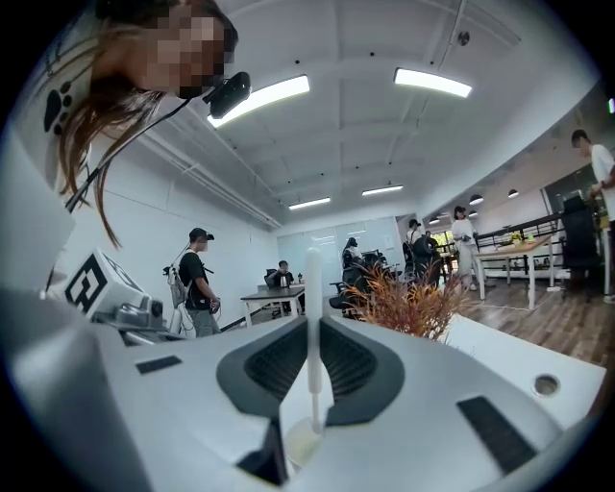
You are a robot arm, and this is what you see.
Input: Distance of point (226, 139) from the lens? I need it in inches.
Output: 92.1 inches
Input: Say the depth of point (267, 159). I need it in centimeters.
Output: 312.0 centimeters
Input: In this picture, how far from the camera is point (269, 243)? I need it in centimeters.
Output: 498.6 centimeters
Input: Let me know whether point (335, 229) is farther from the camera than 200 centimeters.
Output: yes
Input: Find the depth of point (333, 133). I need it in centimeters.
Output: 266.3 centimeters
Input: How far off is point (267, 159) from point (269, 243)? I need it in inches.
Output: 109.7 inches
